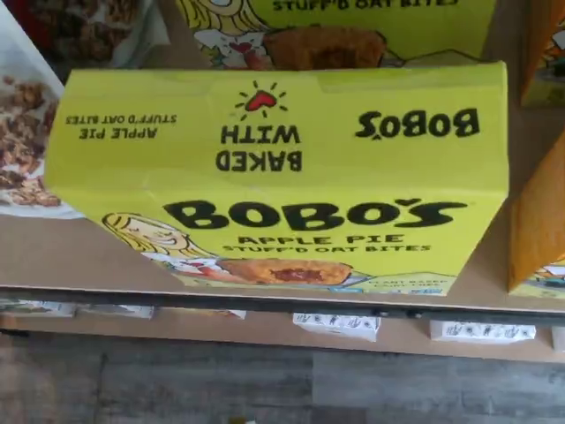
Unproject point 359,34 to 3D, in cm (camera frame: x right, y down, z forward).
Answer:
(3.6, -9.7, 27.7)

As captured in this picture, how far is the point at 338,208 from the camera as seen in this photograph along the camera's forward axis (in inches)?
7.10

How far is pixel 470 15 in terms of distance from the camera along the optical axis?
257 mm

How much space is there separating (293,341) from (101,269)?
2.169 feet

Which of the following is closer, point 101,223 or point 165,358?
point 101,223

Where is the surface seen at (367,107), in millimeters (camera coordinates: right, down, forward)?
(25, -37, 174)

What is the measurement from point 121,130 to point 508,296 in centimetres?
22.3

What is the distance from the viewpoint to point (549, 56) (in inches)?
11.08

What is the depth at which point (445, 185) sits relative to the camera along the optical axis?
0.164 m

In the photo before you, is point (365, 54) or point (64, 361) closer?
point (365, 54)

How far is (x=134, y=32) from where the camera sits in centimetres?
34.8

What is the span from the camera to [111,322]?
1018 millimetres

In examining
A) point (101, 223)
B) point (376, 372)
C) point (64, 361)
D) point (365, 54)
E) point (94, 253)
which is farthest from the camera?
point (64, 361)

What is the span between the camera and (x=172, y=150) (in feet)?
0.592

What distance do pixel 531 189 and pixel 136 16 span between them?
257mm

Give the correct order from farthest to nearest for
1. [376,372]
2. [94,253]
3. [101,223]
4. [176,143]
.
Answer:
1. [376,372]
2. [94,253]
3. [101,223]
4. [176,143]

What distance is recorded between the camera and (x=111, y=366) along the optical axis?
1074 mm

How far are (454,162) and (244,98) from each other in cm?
7.2

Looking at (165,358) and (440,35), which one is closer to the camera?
(440,35)

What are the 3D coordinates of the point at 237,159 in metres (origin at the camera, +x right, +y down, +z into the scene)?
(-0.017, -0.021, 0.176)

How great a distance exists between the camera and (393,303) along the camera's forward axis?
30.8 centimetres

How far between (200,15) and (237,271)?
0.436ft

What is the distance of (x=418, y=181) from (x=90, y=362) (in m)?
1.061
